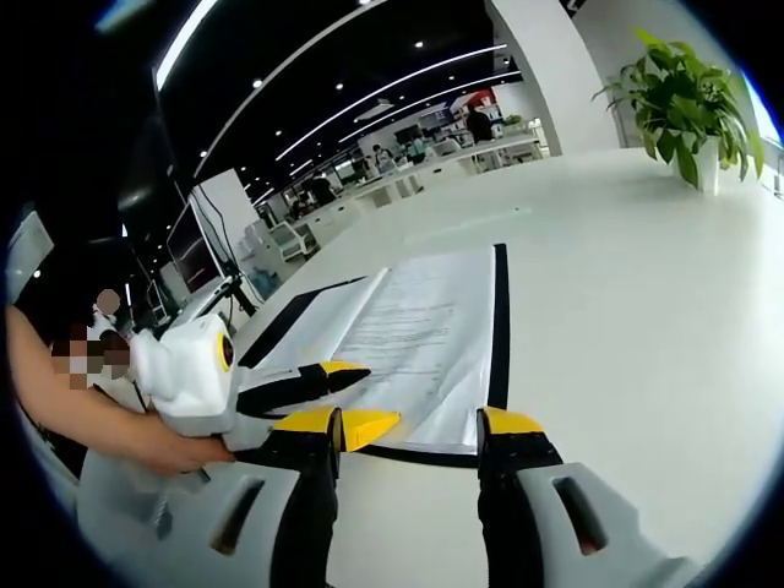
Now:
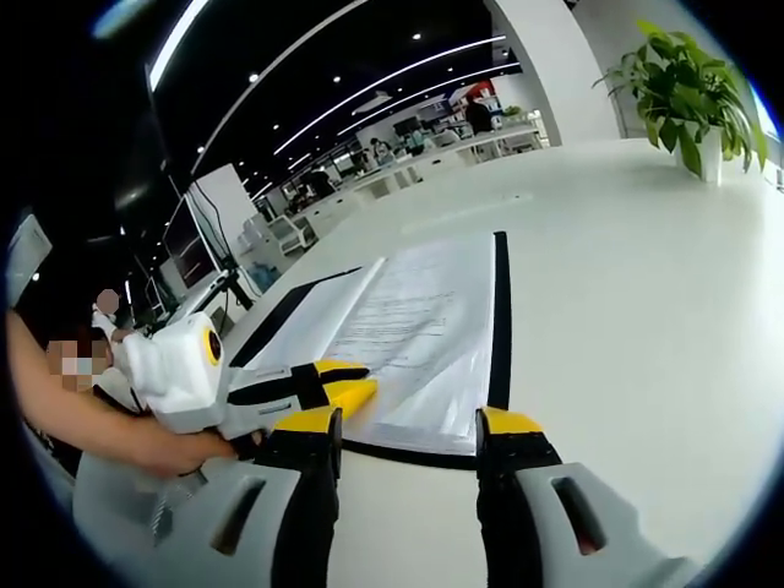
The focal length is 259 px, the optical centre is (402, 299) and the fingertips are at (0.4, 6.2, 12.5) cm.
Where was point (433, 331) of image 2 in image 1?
[435, 340]
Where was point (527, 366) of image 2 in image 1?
[524, 372]
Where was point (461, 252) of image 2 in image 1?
[462, 264]
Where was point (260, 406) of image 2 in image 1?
[271, 410]
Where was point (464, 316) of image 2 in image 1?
[466, 325]
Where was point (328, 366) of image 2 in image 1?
[336, 367]
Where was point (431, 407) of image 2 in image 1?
[434, 410]
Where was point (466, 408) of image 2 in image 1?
[467, 409]
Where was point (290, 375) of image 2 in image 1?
[299, 375]
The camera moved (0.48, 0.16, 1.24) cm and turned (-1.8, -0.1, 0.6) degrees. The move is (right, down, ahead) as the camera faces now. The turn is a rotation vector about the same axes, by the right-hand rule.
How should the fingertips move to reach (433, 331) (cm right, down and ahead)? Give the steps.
Match in image 1: (435, 340)
Lens distortion: small
Corrected for the turn = (435, 340) rotated by (1.8, 0.1, -0.6) degrees = (436, 331)
Shift in x = 436 - 433 = 3 px, too small to triangulate
Depth ≈ 23.4 cm
Right of the camera = (x - centre x) · depth / focal length = (433 - 402) · 23.4 / 259 = 2.8 cm
Down from the camera = (y - centre y) · depth / focal length = (331 - 299) · 23.4 / 259 = 2.9 cm
From the fingertips = (right, down, depth) - fingertips = (2.8, 2.9, 23.4) - (0.4, 6.2, 12.5) = (2.4, -3.3, 10.9) cm
Would the fingertips close on that exact spot? no
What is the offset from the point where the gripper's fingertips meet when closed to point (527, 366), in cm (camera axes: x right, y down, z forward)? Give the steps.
Match in image 1: (524, 372)
Lens distortion: too large to triangulate
Depth ≈ 17.1 cm
Right of the camera ≈ 9.2 cm
Down from the camera ≈ 5.0 cm
From the fingertips = (right, down, depth) - fingertips = (9.2, 5.0, 17.1) - (0.4, 6.2, 12.5) = (8.8, -1.2, 4.6) cm
Would the fingertips close on that exact spot? no
